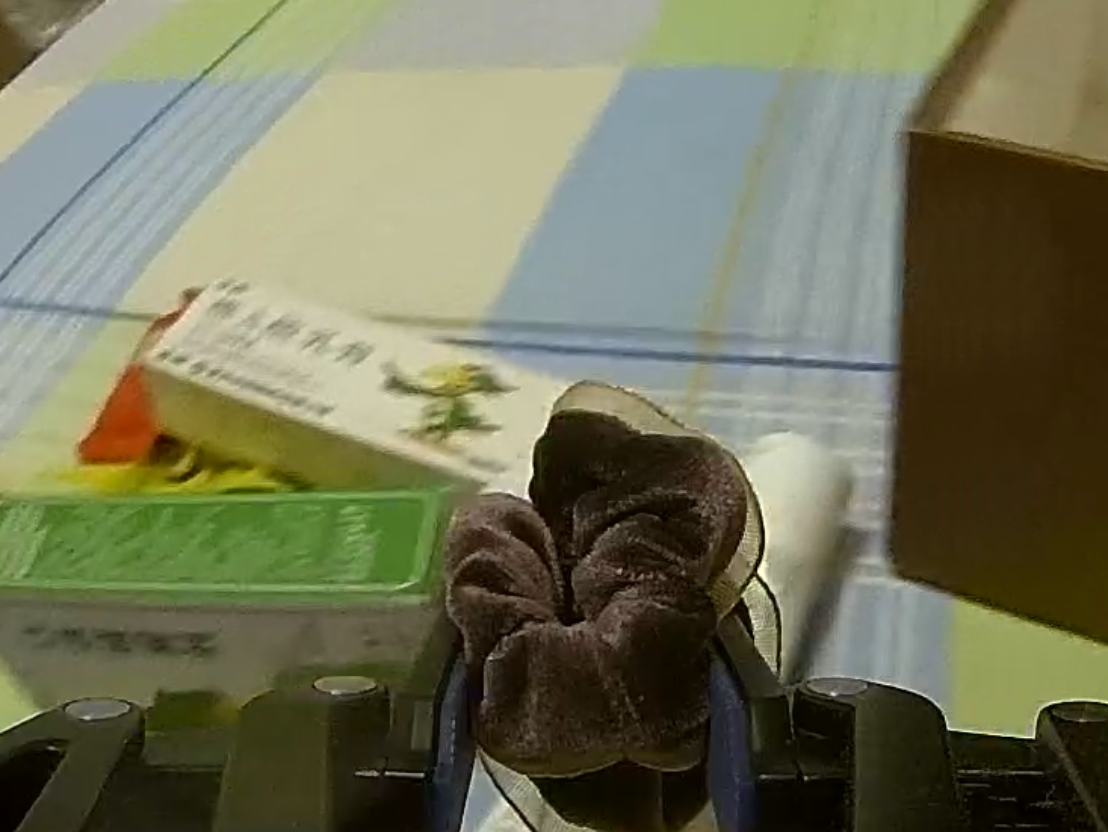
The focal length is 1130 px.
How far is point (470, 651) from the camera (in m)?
0.12
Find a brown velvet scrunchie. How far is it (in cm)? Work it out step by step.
Location: (585, 607)
Endpoints: (447, 568), (716, 627)
Apparent size = √((716 - 447)² + (627 - 568)²) = 275 px
True size ≈ 3.1 cm
Depth = focal length × true size / apparent size = 1130 × 3.1 / 275 = 12.7 cm
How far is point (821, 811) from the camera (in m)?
0.09
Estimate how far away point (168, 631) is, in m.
0.22
